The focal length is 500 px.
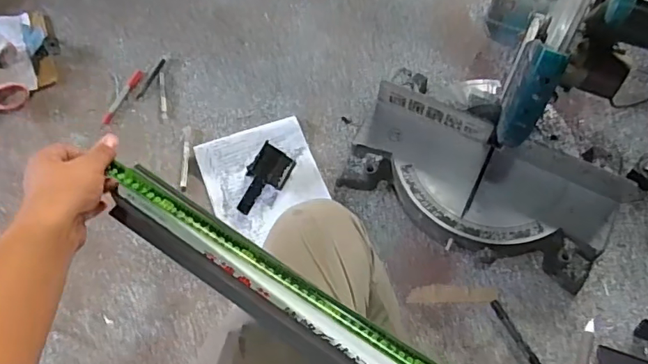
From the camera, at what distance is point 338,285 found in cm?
59.6

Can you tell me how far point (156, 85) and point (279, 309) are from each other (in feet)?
2.37

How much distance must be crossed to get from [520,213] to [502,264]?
10.4 centimetres

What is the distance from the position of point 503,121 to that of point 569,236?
0.29 m

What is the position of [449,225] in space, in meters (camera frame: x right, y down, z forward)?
(0.215, 0.075, 0.839)

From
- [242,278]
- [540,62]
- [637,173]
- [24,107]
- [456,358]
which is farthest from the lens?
[24,107]

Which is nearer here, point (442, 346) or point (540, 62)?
point (540, 62)

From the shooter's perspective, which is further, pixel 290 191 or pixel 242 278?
pixel 290 191

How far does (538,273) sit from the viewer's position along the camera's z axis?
88.1 cm

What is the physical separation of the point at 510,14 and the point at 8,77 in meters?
0.98

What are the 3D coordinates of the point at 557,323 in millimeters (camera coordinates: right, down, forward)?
(403, 247, 836)

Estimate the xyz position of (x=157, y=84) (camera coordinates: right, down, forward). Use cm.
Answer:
(-34.4, -20.0, 106.4)

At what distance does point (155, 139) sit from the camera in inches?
40.01

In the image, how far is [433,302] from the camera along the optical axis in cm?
86.5

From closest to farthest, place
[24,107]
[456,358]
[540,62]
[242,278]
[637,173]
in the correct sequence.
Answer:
[242,278] → [540,62] → [456,358] → [637,173] → [24,107]

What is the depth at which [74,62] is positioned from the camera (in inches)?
43.02

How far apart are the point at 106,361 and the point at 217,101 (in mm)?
532

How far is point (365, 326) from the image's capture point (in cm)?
46.7

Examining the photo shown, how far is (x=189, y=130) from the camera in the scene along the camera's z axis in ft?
3.32

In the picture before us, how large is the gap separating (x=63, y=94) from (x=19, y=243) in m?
0.75

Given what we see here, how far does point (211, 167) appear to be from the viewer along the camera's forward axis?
971 mm

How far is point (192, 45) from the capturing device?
1.11 m
